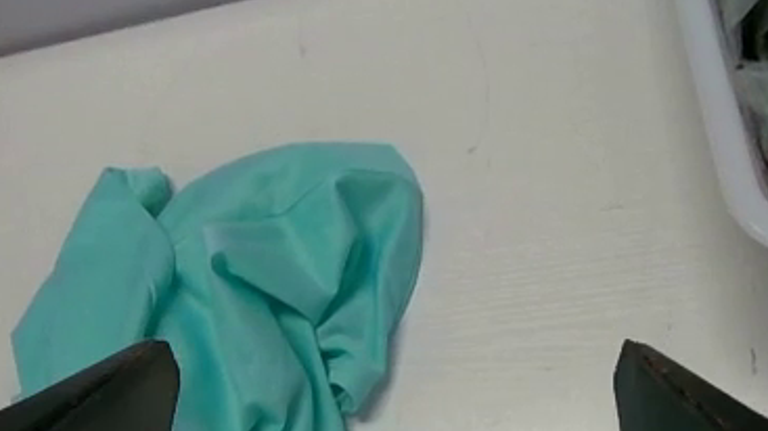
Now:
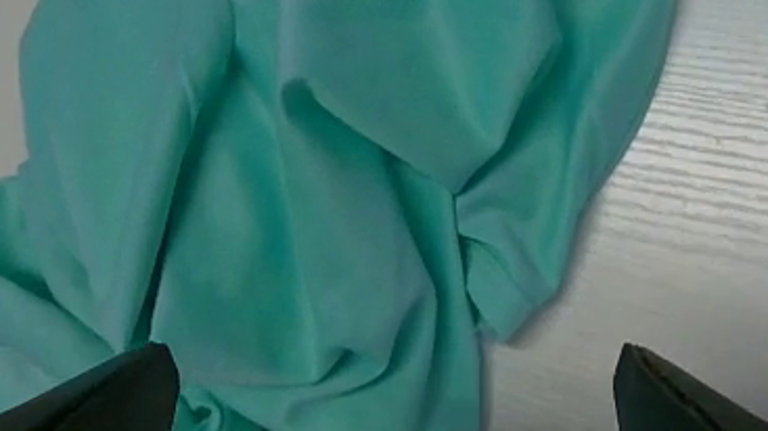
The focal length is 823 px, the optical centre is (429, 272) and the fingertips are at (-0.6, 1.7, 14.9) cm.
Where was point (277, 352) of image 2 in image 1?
[212, 426]
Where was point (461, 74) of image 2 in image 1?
[309, 262]
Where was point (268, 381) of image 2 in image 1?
out of view
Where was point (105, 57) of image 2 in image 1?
[89, 300]
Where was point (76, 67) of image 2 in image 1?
[67, 312]
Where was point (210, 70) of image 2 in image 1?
[163, 280]
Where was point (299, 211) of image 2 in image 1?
[223, 331]
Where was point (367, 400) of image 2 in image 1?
out of view
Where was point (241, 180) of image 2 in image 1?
[183, 337]
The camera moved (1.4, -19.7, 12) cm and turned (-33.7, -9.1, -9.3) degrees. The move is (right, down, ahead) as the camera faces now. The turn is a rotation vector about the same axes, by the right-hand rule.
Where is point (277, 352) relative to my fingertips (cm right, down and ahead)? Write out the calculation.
In image 1: (212, 426)
Lens distortion: small
Without the rotation = (212, 426) rotated by (33.7, 9.1, 9.3) degrees = (358, -105)
Parallax in y = -105 - 352 = -457 px
Pixels from centre = -105 - 272 = -377 px
Depth = (focal length · move down - pixels from centre · move ahead) / parallax = (823 · (-19.7) - (-377) · 12) / (-457) = (-16213.1 - (-4524)) / (-457) = -11689.1 / (-457) = 25.6 cm
Right of the camera = (x - centre x) · depth / focal length = (277 - 429) · 25.6 / 823 = -4.7 cm
Down from the camera = (y - centre y) · depth / focal length = (352 - 272) · 25.6 / 823 = 2.5 cm
Offset = (right, down, depth) - fingertips = (-4.7, 2.5, 25.6) - (-0.6, 1.7, 14.9) = (-4.1, 0.8, 10.7) cm
Between the fingers? no
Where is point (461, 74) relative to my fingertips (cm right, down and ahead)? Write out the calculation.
In image 1: (309, 262)
Lens distortion: small
Without the rotation = (309, 262) rotated by (33.7, 9.1, 9.3) degrees = (482, -300)
Parallax in y = -300 - 74 = -374 px
Pixels from centre = -300 - 272 = -572 px
Depth = (focal length · move down - pixels from centre · move ahead) / parallax = (823 · (-19.7) - (-572) · 12) / (-374) = (-16213.1 - (-6864)) / (-374) = -9349.1 / (-374) = 25.0 cm
Right of the camera = (x - centre x) · depth / focal length = (461 - 429) · 25.0 / 823 = 1.0 cm
Down from the camera = (y - centre y) · depth / focal length = (74 - 272) · 25.0 / 823 = -6.0 cm
Offset = (right, down, depth) - fingertips = (1.0, -6.0, 25.0) - (-0.6, 1.7, 14.9) = (1.6, -7.7, 10.1) cm
Between the fingers? no
